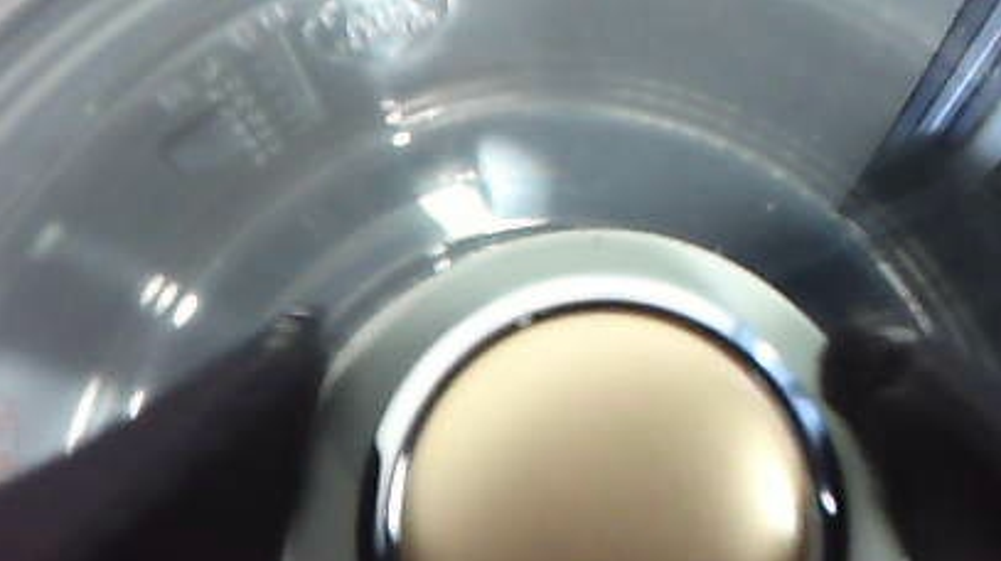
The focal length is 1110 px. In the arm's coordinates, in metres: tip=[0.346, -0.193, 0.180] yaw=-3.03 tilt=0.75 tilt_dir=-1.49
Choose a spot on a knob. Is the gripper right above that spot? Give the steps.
Knob: at (601, 513)
Spot straight below the gripper: (588, 342)
Error right in the picture ≈ 0.001 m
Error up in the picture ≈ -0.020 m
Picture right, in the arm's axes = (cos(yaw), sin(yaw)) = (cos(-3.03), sin(-3.03)) = (-0.994, -0.111)
Picture up, in the arm's axes = (-sin(yaw), cos(yaw)) = (0.111, -0.994)
Move = error right × picture right + error up × picture up = 0.001 × (-0.994, -0.111) + (-0.020) × (0.111, -0.994) = (-0.003, 0.020) m
New position = tip + move = (0.346, -0.193) + (-0.003, 0.020) = (0.343, -0.173) m
Length of the move = √((-0.003)² + 0.020²) = 0.02022 m
Lined up (within 0.02 m)? 0.02022 ≥ 0.02, so no
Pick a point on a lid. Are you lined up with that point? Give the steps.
Lid: at (525, 92)
Spot straight below the gripper: (588, 342)
Error right in the picture ≈ -0.012 m
Error up in the picture ≈ 0.067 m
Picture right, in the arm's axes = (cos(yaw), sin(yaw)) = (cos(-3.03), sin(-3.03)) = (-0.994, -0.111)
Picture up, in the arm's axes = (-sin(yaw), cos(yaw)) = (0.111, -0.994)
Move = error right × picture right + error up × picture up = -0.012 × (-0.994, -0.111) + 0.067 × (0.111, -0.994) = (0.019, -0.065) m
New position = tip + move = (0.346, -0.193) + (0.019, -0.065) = (0.365, -0.258) m
Length of the move = √(0.019² + (-0.065)²) = 0.068 m
Lined up (within 0.02 m)? 0.068 ≥ 0.02, so no
